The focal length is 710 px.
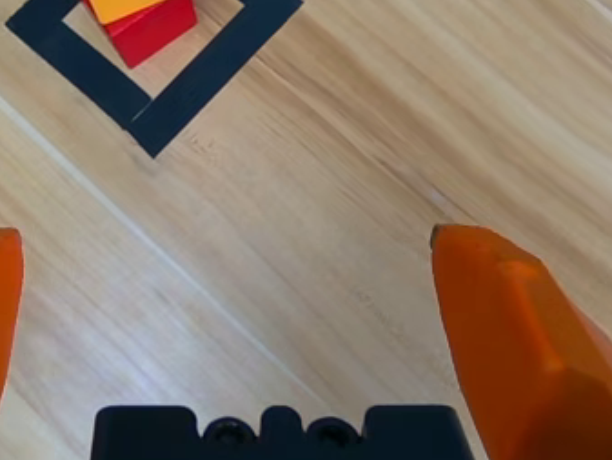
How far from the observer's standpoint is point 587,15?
0.342 metres

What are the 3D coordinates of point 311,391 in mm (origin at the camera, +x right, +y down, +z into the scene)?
(2, 70, 314)

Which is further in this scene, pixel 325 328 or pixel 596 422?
pixel 325 328

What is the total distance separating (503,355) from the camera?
12.1 centimetres

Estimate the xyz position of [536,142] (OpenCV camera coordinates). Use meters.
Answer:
(0.101, -0.039, 0.333)

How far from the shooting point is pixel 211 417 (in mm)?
310

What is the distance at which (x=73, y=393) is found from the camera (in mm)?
308

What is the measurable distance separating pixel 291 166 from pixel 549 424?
22.8cm

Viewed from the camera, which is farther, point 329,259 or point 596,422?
point 329,259

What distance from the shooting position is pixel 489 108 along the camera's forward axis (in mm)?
334

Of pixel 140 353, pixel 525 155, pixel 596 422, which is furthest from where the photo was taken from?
pixel 525 155

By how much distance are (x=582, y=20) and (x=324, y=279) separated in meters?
0.167

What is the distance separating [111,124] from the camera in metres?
0.325

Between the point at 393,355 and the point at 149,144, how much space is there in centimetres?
14.4

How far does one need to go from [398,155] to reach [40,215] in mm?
166

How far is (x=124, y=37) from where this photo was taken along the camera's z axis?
0.976 ft

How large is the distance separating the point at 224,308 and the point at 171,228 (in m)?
0.043

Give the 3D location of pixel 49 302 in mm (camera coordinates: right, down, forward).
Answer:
(-116, 33, 312)

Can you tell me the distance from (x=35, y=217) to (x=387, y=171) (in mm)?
163

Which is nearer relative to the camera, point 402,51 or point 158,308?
point 158,308

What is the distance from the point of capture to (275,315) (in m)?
0.317

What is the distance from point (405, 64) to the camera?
335 mm

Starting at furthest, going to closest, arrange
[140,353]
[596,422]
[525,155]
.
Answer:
[525,155], [140,353], [596,422]
